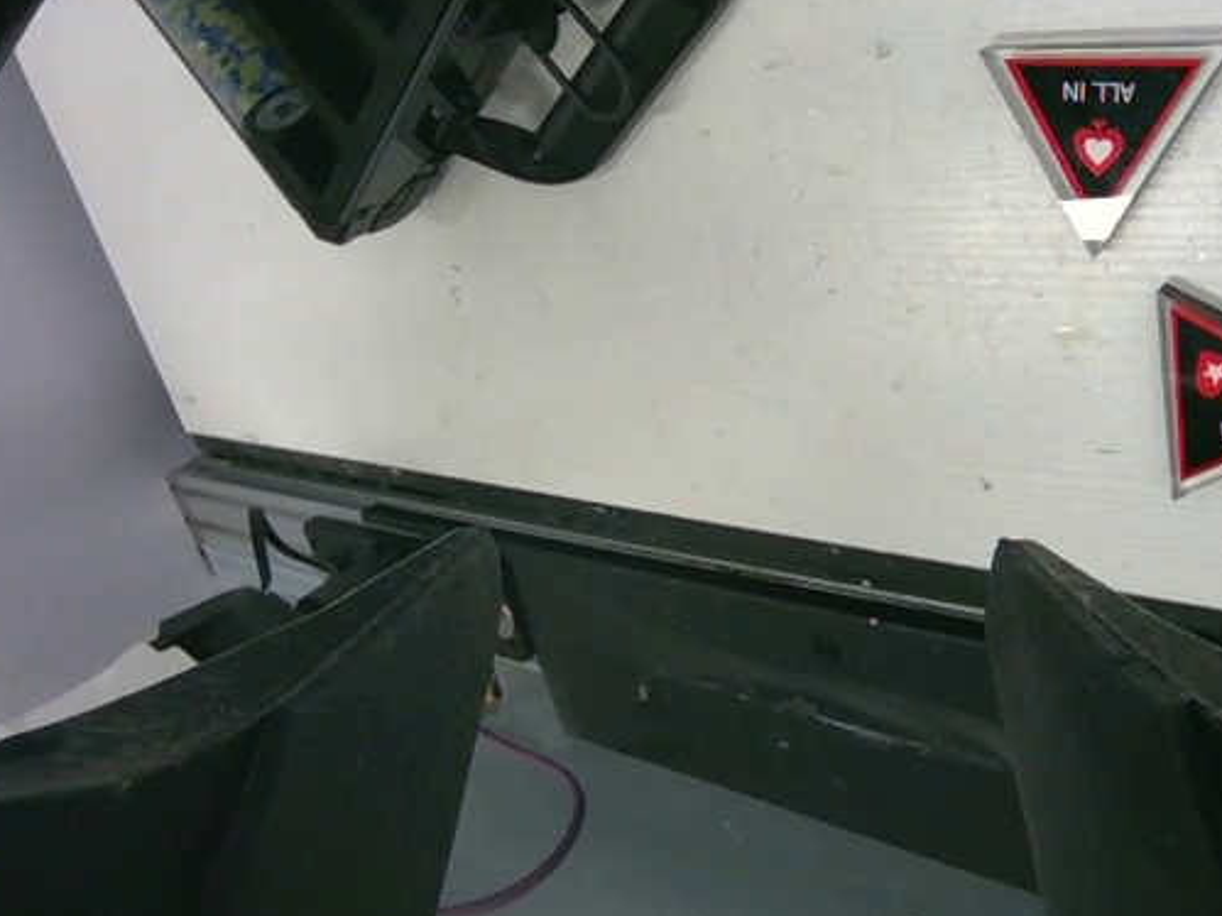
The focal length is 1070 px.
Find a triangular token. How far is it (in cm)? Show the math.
Location: (1103, 94)
Endpoints: (1108, 40), (1108, 243)
Span in pixels = 243 - 40 = 203 px
Actual span ≈ 5.9 cm
Depth = focal length · actual span / span in pixels = 1070 · 5.9 / 203 = 31.1 cm
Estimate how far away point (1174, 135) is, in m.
0.297
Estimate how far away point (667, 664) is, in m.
0.551
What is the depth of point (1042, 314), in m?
0.349
